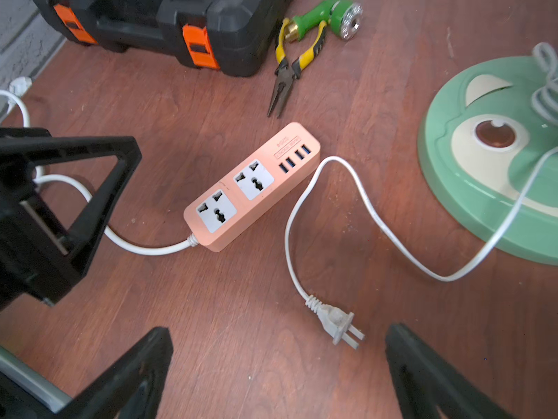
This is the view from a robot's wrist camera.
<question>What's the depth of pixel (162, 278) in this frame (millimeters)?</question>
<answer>264 millimeters</answer>
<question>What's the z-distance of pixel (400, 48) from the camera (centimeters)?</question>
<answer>32.9 centimeters</answer>
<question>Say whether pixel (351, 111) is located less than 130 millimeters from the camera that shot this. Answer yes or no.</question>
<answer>no</answer>
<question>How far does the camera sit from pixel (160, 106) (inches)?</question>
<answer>13.9 inches</answer>
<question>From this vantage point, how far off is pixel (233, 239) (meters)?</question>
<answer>0.265 meters</answer>
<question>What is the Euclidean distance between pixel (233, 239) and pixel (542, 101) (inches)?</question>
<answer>13.2 inches</answer>
